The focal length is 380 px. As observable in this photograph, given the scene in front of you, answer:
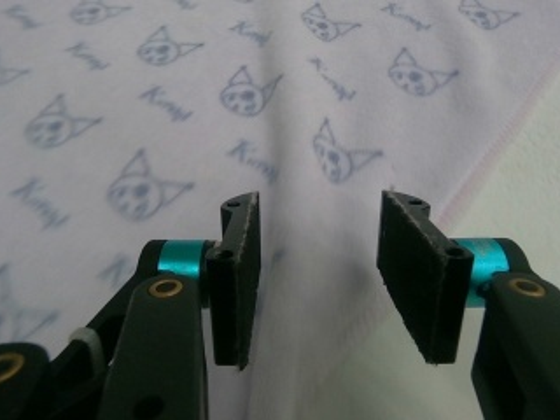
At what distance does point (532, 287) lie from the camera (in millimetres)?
68

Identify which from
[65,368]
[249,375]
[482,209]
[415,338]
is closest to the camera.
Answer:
[65,368]

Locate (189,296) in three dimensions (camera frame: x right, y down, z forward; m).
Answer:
(-0.016, 0.015, 0.067)

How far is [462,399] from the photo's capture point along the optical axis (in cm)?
10.3

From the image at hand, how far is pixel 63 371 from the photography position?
59mm

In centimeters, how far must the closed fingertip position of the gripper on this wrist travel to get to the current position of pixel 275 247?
2.0

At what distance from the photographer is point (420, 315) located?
78 mm

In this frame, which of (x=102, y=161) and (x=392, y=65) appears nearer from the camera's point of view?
(x=102, y=161)

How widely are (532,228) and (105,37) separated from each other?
20.5 centimetres

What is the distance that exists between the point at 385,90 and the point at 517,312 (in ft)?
0.40

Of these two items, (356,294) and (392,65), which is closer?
(356,294)

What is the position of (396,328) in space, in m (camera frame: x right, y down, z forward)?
(0.035, 0.035, 0.113)

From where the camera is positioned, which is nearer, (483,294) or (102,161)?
(483,294)

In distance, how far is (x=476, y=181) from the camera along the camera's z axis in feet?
0.45

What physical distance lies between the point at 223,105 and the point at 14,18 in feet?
0.45

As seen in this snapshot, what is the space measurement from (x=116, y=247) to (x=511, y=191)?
0.461ft

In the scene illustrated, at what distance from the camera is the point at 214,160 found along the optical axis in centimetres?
14.7

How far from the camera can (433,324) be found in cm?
7.3

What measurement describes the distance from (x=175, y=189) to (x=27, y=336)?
65mm

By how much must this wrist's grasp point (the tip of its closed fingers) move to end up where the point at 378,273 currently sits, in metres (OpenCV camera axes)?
(0.022, 0.014, 0.009)

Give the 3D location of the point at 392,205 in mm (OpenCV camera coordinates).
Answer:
(28, -1, 93)

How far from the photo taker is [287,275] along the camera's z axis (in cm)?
12.3

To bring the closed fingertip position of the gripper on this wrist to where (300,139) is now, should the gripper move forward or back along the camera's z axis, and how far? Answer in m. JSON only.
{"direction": "forward", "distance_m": 0.039}

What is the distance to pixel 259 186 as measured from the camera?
141 millimetres

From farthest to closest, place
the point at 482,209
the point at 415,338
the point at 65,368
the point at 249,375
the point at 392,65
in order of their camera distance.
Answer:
the point at 392,65 > the point at 482,209 > the point at 249,375 > the point at 415,338 > the point at 65,368

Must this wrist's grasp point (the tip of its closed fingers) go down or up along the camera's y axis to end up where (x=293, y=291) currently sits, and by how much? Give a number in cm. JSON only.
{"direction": "down", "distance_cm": 1.9}

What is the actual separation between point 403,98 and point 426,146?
26 mm
